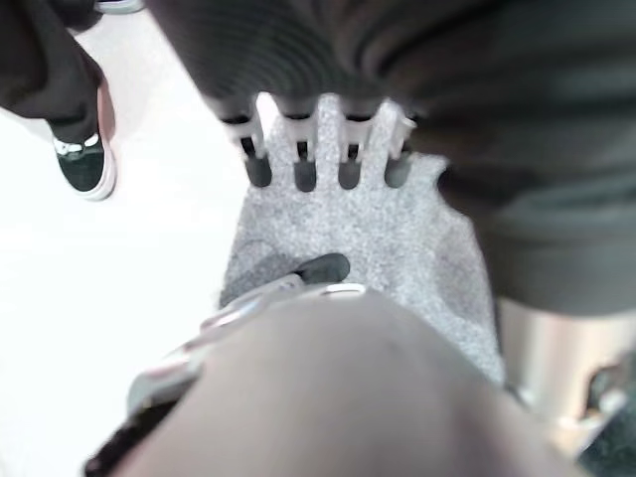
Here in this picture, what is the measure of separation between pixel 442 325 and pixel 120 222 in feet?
2.321

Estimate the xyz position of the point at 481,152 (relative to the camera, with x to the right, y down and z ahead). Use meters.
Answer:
(0.032, -0.022, 0.064)

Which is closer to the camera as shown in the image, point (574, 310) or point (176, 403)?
point (574, 310)

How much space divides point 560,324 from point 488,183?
1.99 inches

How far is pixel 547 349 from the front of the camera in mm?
95

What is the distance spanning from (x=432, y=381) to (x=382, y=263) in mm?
536

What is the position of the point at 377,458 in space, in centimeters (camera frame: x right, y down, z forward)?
(1.5, 5.9, 9.0)

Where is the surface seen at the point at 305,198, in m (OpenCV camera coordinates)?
(-0.044, -0.128, 0.669)

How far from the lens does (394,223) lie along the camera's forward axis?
0.660 meters

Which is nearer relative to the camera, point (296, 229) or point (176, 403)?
point (176, 403)

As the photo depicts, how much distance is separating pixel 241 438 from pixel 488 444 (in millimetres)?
77

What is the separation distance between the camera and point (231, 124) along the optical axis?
10.2 centimetres

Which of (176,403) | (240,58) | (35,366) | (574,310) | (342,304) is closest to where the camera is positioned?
(240,58)

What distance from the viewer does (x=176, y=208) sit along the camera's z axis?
65.8cm

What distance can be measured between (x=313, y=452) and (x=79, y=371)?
74.5 centimetres

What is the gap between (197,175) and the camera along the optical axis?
66.5 centimetres

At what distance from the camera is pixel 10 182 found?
650 mm

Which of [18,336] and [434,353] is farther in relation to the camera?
[18,336]

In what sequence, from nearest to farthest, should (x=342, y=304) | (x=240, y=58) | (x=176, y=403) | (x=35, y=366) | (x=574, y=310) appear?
(x=240, y=58) < (x=574, y=310) < (x=176, y=403) < (x=342, y=304) < (x=35, y=366)

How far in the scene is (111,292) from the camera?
2.097ft

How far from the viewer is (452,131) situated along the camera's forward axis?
0.215 feet

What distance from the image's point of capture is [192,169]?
26.22 inches

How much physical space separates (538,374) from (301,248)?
1.874 feet
